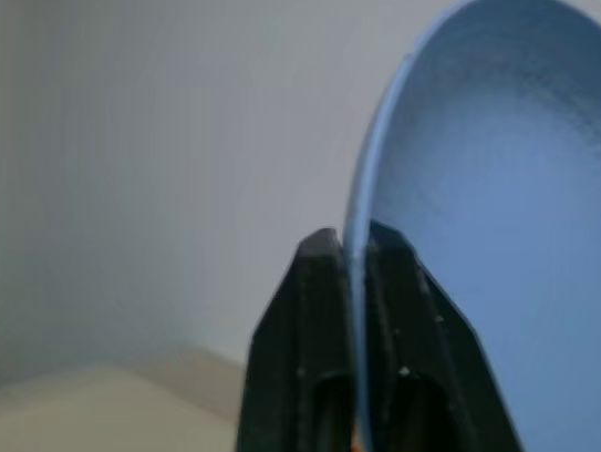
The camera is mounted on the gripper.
Next: the spot at pixel x=569, y=250 or the spot at pixel x=487, y=54, which is closer to the camera? the spot at pixel x=487, y=54
From the camera's viewpoint, is the spot at pixel x=514, y=310 closer in than the spot at pixel x=429, y=43? no
Need the farther of the spot at pixel x=366, y=382 and the spot at pixel x=484, y=29 from the camera. the spot at pixel x=484, y=29
Checking: how far is the spot at pixel x=484, y=29 from the spot at pixel x=429, y=43? 0.028 m
Where along the depth axis is the spot at pixel x=439, y=229, counting from the camera? 0.119 m
